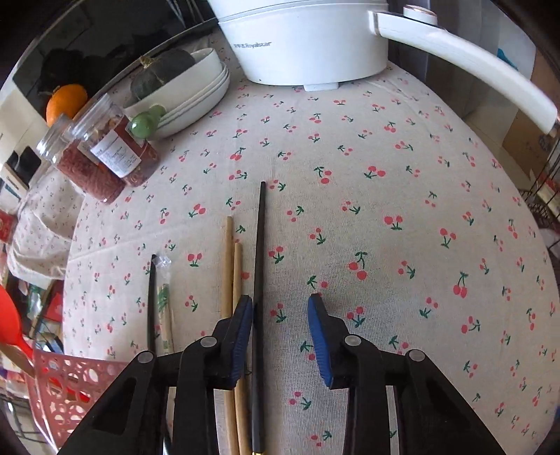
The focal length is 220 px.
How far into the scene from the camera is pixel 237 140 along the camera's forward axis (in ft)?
0.653

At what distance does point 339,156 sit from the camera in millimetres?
163

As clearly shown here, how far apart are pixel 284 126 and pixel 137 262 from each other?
7.71 inches

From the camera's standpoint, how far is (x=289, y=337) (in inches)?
4.76

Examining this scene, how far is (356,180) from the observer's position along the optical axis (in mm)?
151

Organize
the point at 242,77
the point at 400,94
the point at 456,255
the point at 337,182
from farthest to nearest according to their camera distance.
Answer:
1. the point at 242,77
2. the point at 400,94
3. the point at 337,182
4. the point at 456,255

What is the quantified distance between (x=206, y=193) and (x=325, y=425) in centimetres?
19.9

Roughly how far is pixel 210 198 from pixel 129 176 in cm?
13.0

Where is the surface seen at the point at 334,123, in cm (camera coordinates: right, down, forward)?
(5.1, -11.9, 18.0)

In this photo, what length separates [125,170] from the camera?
0.189m

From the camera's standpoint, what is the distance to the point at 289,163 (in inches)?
6.73

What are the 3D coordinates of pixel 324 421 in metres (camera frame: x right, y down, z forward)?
(0.025, 0.103, 0.094)

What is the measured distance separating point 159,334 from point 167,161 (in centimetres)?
19.2

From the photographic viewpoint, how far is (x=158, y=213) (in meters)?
0.187

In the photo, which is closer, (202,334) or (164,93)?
(202,334)

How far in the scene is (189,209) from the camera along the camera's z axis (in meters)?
0.178

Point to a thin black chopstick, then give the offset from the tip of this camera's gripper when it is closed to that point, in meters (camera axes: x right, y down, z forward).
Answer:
(259, 263), offset (-0.016, -0.025, 0.013)

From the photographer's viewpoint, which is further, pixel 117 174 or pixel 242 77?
pixel 242 77
